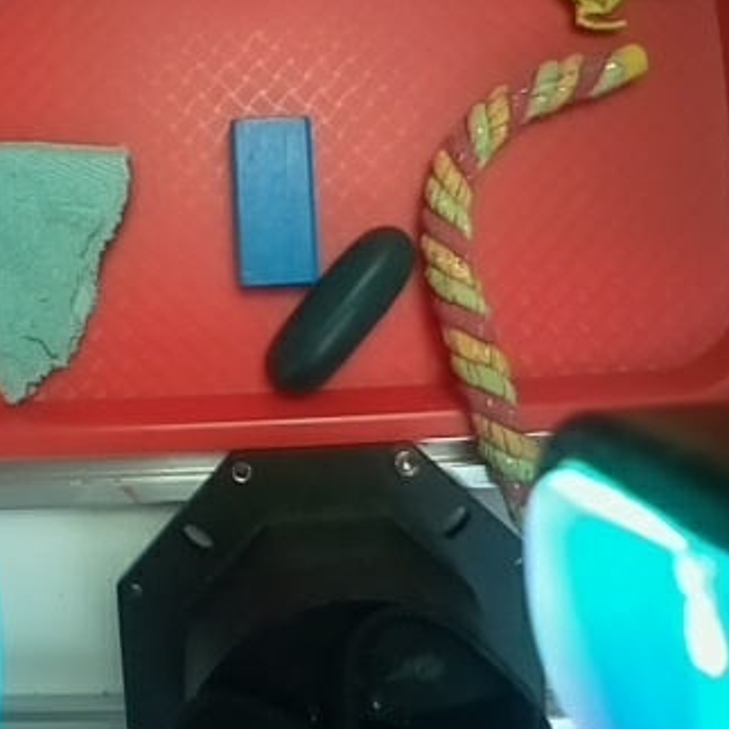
The smooth blue block has a width of 3.0 cm.
At full length, the smooth blue block measures close to 6.4 cm.
The depth of the smooth blue block is 27.7 cm.
The actual distance between the tray at pixel (260, 407) and the light blue-grey cloth at pixel (14, 253) is close to 10.7 cm.
